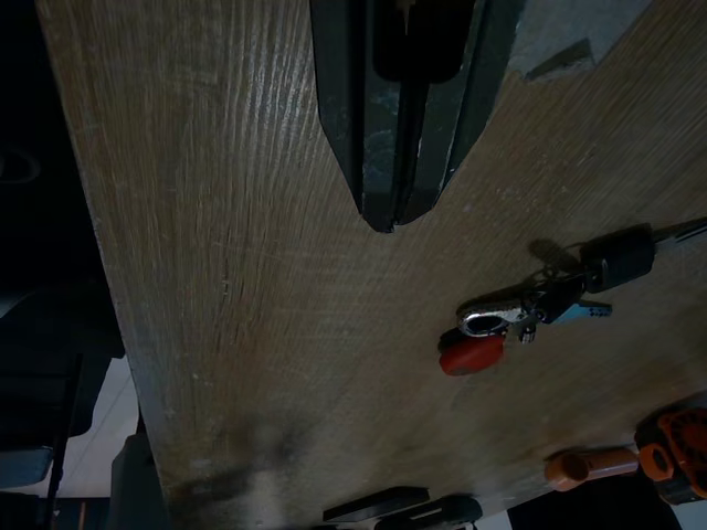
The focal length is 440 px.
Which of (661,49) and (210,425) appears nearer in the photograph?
(661,49)

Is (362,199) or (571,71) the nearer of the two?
(362,199)

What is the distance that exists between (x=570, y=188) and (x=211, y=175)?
0.14 metres

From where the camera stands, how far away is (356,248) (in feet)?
0.60

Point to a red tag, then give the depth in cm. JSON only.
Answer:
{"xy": [471, 356], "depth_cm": 25.5}

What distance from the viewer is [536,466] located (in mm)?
596

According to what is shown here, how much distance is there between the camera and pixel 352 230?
0.17 metres

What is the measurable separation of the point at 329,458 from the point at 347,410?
0.435ft

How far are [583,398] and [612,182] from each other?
27.5cm

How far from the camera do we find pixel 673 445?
1.422 ft

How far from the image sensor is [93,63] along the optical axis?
113 mm

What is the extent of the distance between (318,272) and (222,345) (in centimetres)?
7.8

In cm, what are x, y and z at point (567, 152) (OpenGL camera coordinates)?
(7.8, 4.4, -15.9)

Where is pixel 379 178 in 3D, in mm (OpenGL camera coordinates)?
(5, 18, -83)

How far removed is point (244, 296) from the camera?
0.20m

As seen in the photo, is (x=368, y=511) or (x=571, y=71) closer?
(x=571, y=71)

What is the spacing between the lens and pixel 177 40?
0.365 feet

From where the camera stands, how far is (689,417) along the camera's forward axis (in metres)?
0.43
